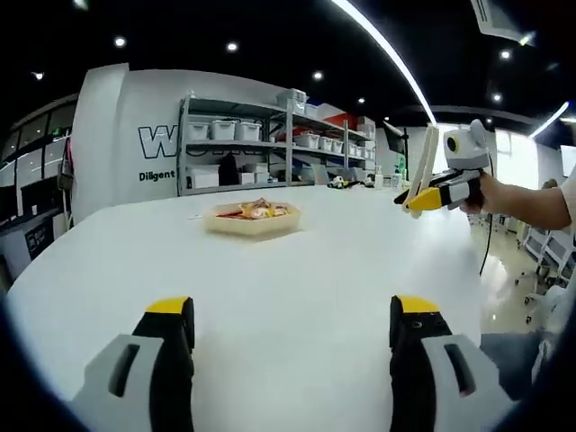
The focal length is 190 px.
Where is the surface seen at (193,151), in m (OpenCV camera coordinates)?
(-1.400, -0.899, 2.355)

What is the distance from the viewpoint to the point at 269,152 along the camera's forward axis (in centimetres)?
304.1

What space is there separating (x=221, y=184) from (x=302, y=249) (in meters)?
2.460

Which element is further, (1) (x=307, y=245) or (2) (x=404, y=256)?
(1) (x=307, y=245)

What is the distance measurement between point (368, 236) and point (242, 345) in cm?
30.2

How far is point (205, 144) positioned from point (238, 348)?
88.89 inches

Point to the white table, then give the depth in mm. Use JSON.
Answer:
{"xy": [297, 270], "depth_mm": 226}

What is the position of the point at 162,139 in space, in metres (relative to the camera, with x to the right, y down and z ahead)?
(-1.764, -1.017, 2.002)

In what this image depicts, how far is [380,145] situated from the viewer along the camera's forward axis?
190.85 inches

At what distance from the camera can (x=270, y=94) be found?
300.1 cm

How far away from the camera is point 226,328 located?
12.6cm

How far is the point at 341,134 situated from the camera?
383.2cm

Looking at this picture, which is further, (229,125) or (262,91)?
(262,91)

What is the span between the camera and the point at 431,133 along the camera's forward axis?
195 millimetres

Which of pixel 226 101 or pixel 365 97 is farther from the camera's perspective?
pixel 365 97

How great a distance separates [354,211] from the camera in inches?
21.97

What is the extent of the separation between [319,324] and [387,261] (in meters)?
0.154

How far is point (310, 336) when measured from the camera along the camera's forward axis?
123mm
